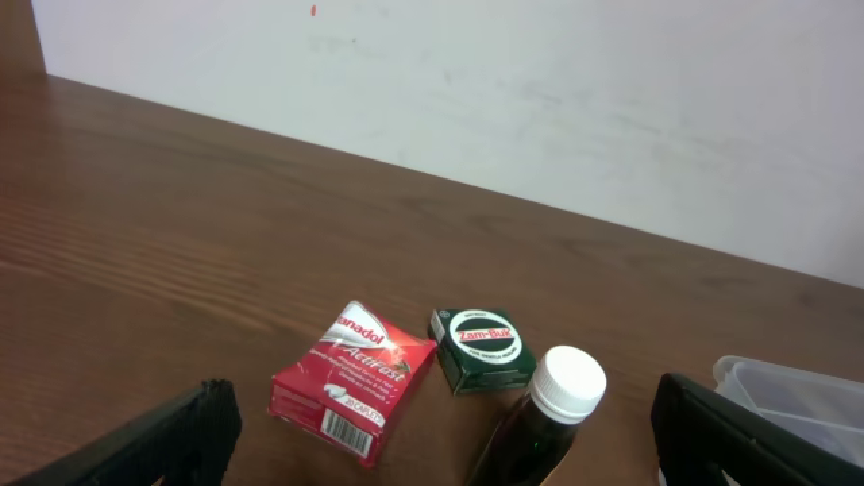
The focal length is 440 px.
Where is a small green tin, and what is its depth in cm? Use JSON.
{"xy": [481, 347], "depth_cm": 32.6}
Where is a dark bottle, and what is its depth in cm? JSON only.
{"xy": [548, 413], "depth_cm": 19.5}
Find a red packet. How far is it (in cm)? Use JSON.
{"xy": [354, 382], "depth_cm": 25.8}
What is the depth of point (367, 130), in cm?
61.6
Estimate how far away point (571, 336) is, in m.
0.41
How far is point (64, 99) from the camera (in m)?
0.56
